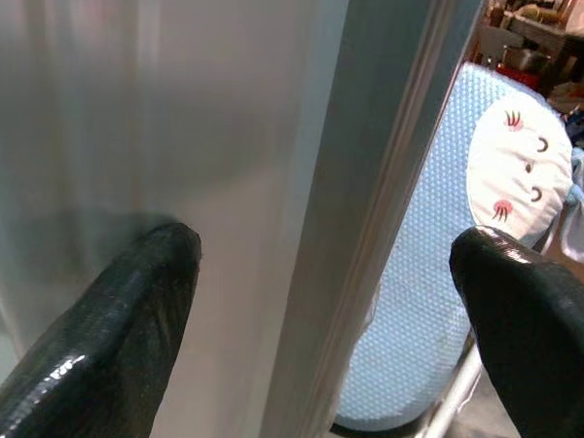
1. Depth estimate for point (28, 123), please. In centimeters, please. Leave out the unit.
7.9
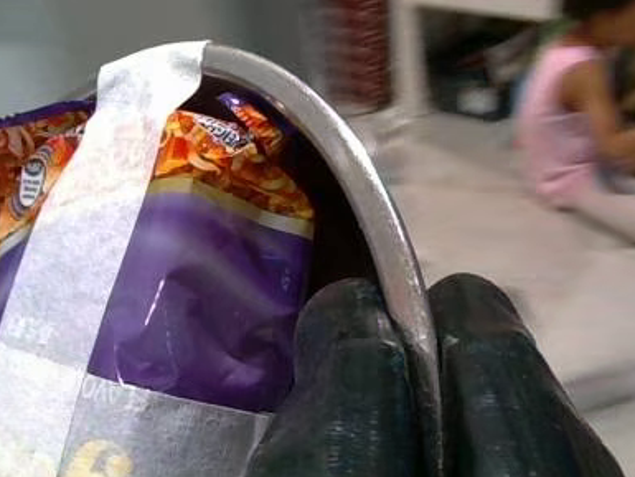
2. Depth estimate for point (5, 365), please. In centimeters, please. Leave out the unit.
12.1
